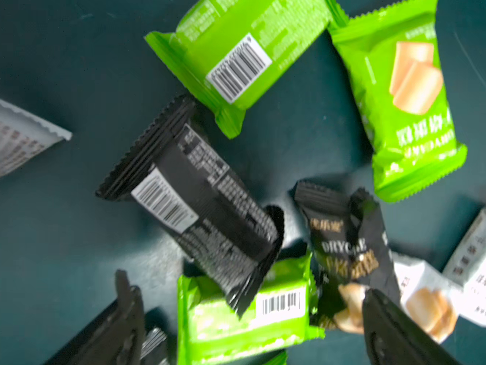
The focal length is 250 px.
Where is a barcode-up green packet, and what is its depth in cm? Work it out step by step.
Location: (249, 315)
Opposite edges: (179, 330), (316, 304)
Size in pixels = √((316 − 179)² + (330 − 304)²) = 139 px
Actual size ≈ 7.1 cm
Distance = focal length × actual size ÷ size in pixels = 250 × 7.1 ÷ 139 = 12.8 cm
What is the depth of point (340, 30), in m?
0.114
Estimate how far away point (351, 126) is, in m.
0.134
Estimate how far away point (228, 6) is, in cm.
9.7
